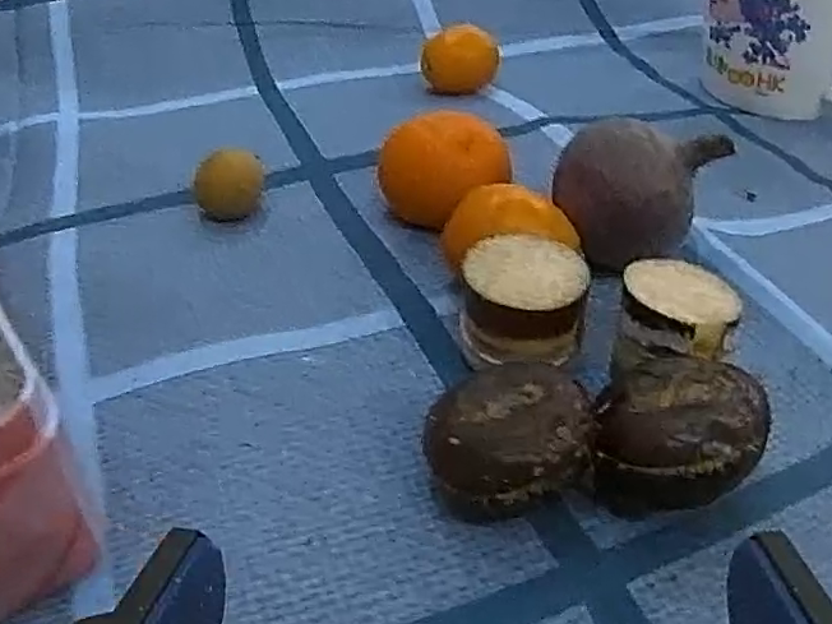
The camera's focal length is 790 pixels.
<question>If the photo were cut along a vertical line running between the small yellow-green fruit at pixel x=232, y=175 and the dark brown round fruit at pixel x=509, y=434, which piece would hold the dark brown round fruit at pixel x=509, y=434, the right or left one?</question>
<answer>Right</answer>
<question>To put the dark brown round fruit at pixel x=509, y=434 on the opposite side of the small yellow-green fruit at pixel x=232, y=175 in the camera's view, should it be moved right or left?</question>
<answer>Left</answer>
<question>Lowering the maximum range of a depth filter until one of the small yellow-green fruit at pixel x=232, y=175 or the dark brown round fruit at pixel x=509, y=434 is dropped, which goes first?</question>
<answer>The small yellow-green fruit</answer>
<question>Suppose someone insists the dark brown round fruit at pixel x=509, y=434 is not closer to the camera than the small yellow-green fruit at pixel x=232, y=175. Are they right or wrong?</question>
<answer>Wrong</answer>
